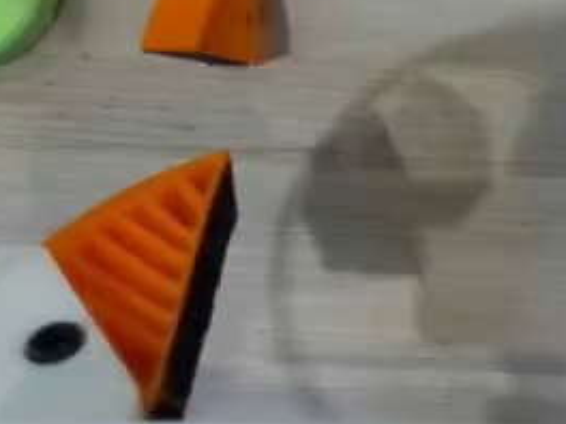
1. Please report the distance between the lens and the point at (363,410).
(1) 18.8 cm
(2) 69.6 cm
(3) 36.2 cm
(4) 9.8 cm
3
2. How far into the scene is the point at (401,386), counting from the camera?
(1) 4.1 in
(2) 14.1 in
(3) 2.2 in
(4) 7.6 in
2
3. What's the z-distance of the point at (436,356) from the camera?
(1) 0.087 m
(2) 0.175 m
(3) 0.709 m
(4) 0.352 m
4
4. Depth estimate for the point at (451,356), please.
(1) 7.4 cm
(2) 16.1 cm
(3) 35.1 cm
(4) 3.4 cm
3
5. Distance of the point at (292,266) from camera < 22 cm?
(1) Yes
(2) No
2
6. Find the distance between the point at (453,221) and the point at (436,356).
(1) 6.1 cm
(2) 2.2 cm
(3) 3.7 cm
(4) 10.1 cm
1
